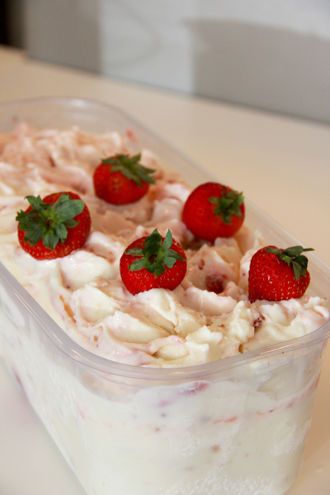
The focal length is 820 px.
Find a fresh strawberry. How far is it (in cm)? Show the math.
Location: (53, 225)
Edge pixels: (19, 240), (87, 210)
Size in pixels = √((87 − 19)² + (240 − 210)²) = 74 px
Real size ≈ 3.2 cm
Distance from the camera = focal length × real size / size in pixels = 820 × 3.2 / 74 = 35.5 cm
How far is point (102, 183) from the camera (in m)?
0.42
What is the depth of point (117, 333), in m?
0.31
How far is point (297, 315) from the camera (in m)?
0.32
